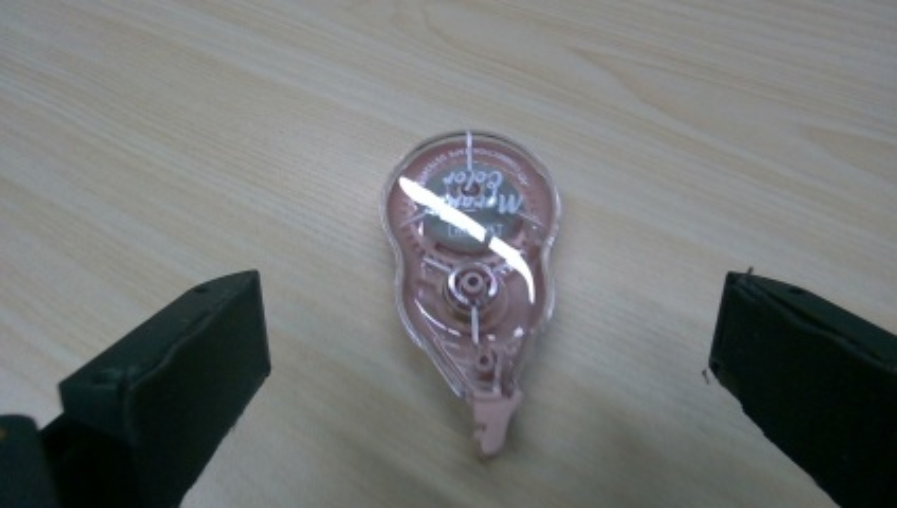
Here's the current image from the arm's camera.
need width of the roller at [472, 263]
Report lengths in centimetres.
Close to 4.1 centimetres.
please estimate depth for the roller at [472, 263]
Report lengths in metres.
Depth: 0.123 metres.
